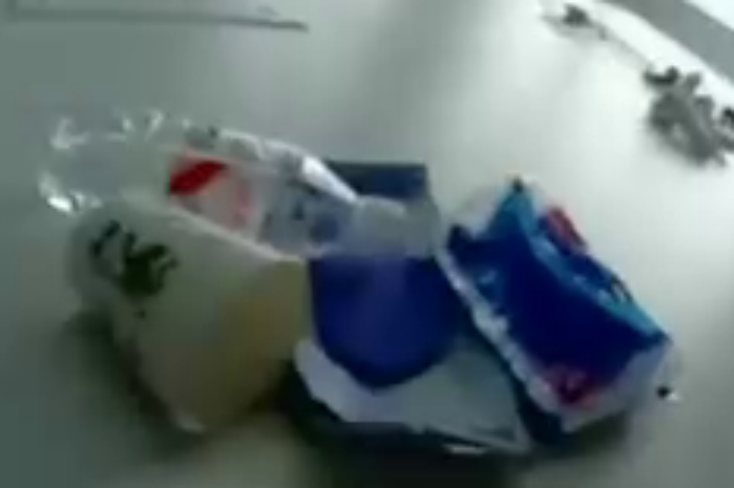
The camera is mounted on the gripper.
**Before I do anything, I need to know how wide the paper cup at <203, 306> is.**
around 6.1 cm

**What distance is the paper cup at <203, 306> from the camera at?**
around 22.6 cm

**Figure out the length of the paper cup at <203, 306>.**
around 9.6 cm

